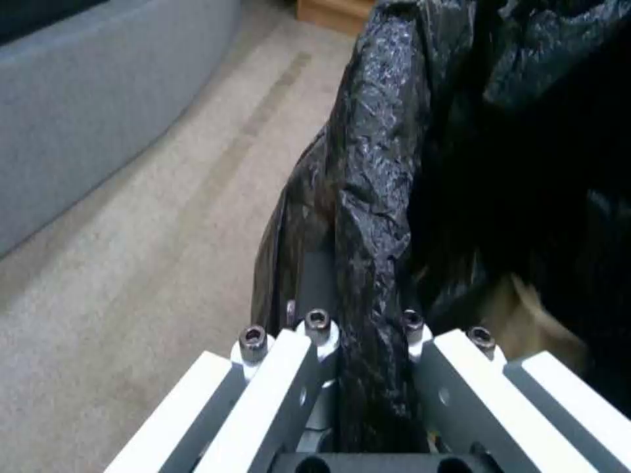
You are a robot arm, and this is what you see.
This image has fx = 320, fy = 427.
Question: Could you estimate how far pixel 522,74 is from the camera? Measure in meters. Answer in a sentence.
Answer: Pixel 522,74 sits 0.160 meters from the camera.

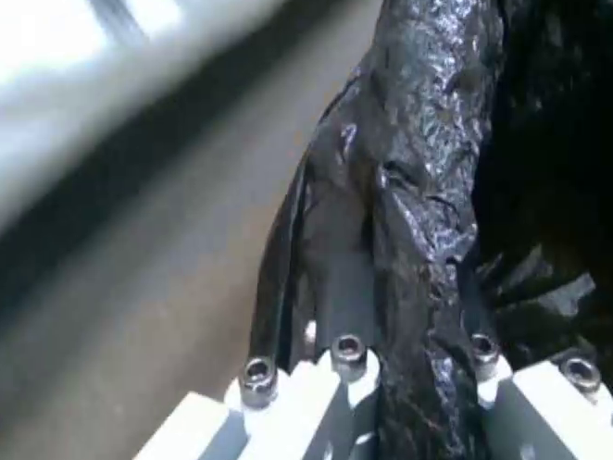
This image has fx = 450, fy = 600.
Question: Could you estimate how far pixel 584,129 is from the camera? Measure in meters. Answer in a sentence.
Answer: Pixel 584,129 sits 0.184 meters from the camera.

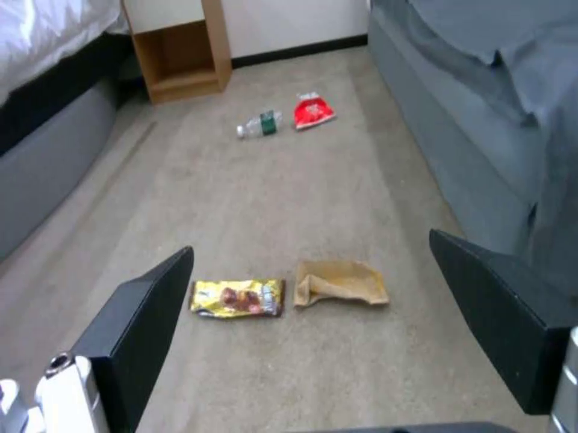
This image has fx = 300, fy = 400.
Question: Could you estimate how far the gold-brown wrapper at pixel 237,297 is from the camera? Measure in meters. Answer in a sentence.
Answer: The gold-brown wrapper at pixel 237,297 sits 0.623 meters from the camera.

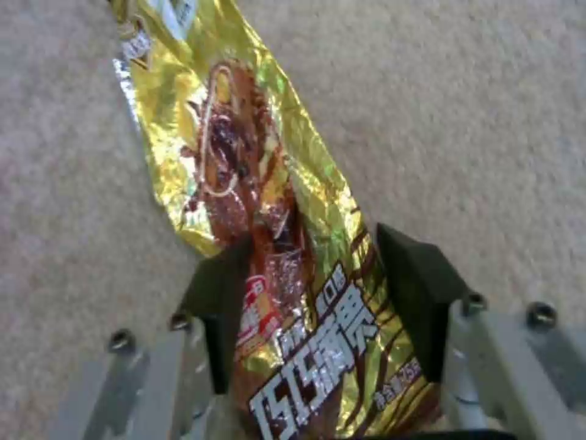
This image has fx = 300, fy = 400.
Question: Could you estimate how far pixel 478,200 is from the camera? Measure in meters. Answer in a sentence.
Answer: Pixel 478,200 sits 0.131 meters from the camera.

